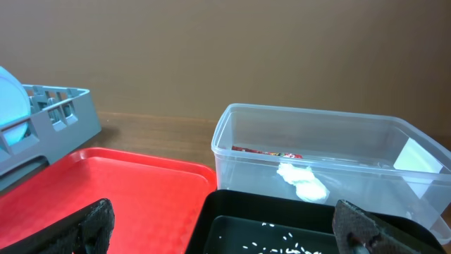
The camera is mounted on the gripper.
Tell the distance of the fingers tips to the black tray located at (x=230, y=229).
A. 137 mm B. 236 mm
B.
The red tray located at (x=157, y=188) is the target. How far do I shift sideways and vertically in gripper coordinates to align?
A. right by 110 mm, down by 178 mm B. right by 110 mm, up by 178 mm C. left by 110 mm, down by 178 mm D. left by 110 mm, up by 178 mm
C.
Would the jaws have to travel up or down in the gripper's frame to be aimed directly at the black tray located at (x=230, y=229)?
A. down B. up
A.
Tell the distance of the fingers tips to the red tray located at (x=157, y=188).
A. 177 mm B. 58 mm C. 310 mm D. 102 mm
C.
